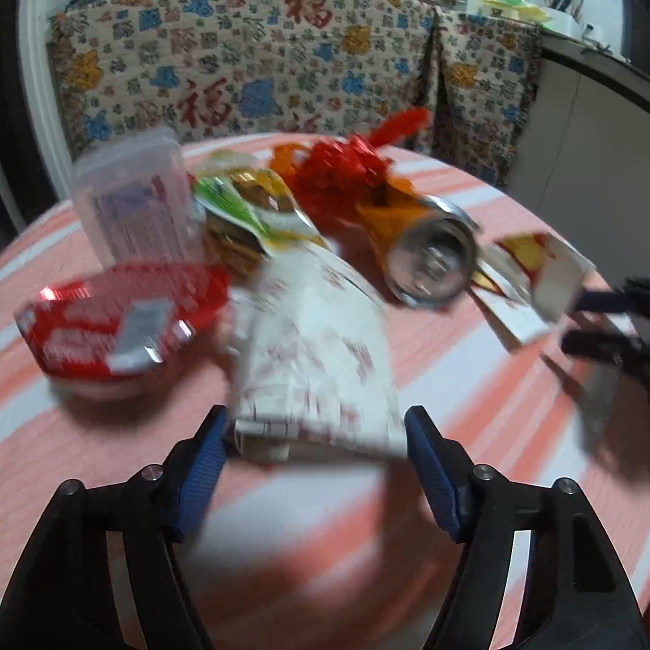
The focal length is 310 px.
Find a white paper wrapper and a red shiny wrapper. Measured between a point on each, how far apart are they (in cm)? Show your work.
White paper wrapper: at (313, 384), depth: about 9.4 cm
Red shiny wrapper: at (105, 328), depth: about 9.4 cm
Gap in the image plane: about 7.9 cm
Depth gap = 9.4 - 9.4 = 0.0 cm
Distance = sqrt(gap in the image plane^2 + depth gap^2) = sqrt(7.9^2 + 0.0^2) = 7.9 cm
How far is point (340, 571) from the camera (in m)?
0.09
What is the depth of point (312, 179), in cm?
16.5
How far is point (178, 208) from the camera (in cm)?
13.2
